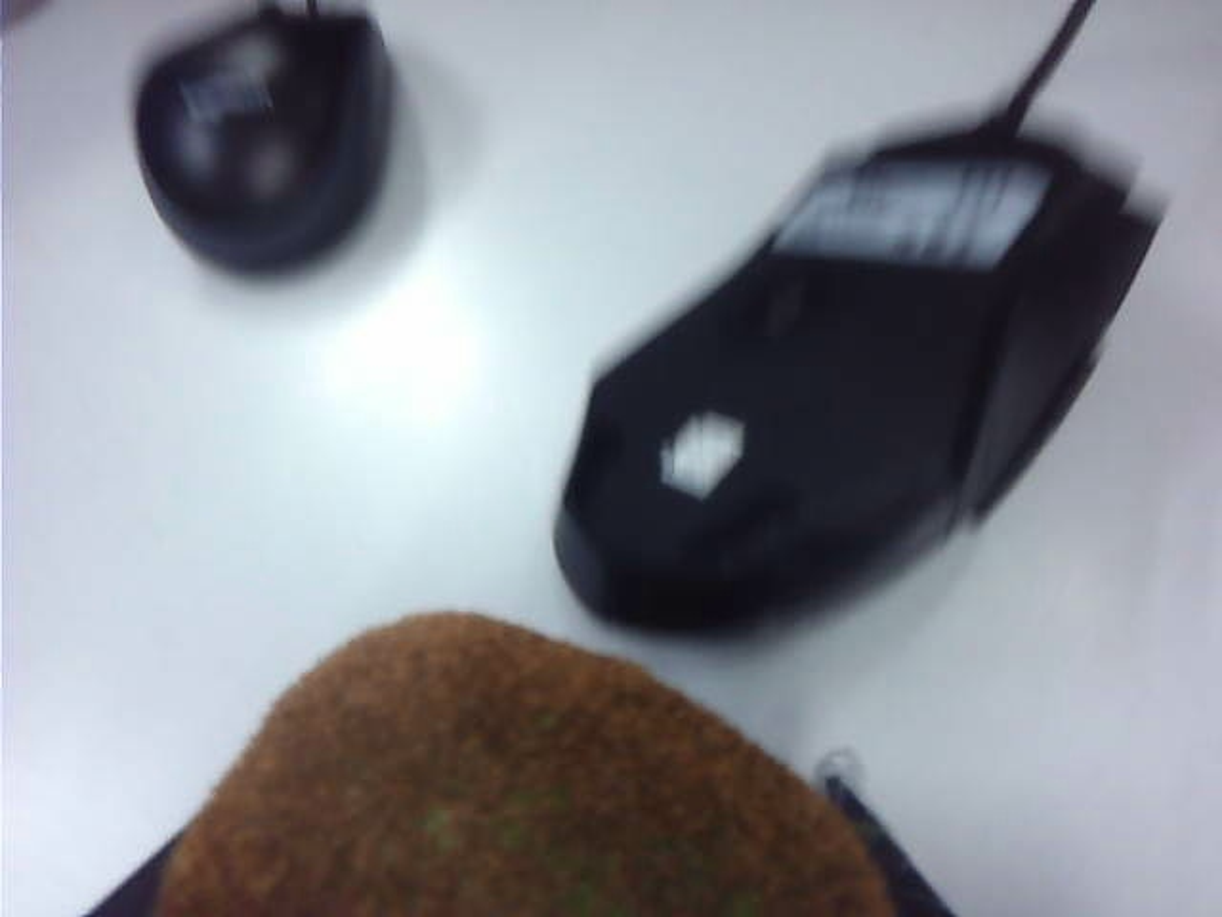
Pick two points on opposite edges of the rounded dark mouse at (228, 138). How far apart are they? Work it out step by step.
Physical span ~ 6.0 cm
Endpoints: (136, 138), (388, 138)
Span in the image = 388 - 136 = 252 px
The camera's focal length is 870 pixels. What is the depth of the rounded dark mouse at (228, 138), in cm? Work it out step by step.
Depth = focal length * physical span / span in the image = 870 * 6.0 / 252 = 20.7 cm
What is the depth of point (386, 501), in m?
0.17
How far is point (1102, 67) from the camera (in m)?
0.22
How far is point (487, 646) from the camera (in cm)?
8.8
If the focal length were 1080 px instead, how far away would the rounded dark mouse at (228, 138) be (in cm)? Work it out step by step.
Depth = focal length * physical span / span in the image = 1080 * 6.0 / 252 = 25.7 cm
